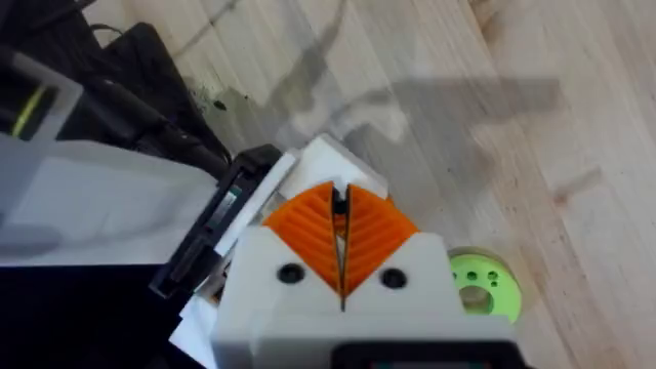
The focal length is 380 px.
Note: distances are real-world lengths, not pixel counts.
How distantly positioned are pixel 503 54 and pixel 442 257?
26.2cm

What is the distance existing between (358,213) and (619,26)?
307 mm

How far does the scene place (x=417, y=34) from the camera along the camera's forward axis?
347mm

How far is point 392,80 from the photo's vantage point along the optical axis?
360 millimetres

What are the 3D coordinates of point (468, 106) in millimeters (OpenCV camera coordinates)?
(128, -69, 352)

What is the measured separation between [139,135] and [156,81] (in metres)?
0.208

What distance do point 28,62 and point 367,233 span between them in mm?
137

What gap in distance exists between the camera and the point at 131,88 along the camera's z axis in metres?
0.404

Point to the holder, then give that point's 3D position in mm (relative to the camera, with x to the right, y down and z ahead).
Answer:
(328, 159), at (-2, -11, 204)

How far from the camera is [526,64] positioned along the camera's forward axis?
335mm

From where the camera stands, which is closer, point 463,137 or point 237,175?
point 237,175

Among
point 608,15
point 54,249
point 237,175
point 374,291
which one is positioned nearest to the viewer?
point 374,291

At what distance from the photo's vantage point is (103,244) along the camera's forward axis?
0.573 feet

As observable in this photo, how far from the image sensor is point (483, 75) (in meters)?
0.344

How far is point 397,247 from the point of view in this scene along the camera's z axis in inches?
6.08

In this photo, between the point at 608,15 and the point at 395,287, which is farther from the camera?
the point at 608,15

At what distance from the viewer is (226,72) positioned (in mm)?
392

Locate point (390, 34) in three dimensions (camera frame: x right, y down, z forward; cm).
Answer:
(5.4, -13.6, 35.2)
